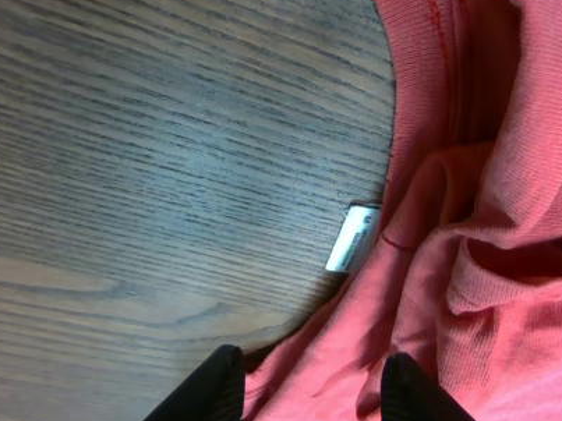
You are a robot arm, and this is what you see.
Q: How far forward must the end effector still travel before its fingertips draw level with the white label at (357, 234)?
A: 7.0 centimeters from the fingertips.
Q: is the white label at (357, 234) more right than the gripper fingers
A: yes
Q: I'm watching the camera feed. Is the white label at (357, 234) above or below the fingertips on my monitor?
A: In the frame, the white label at (357, 234) is above the fingertips.
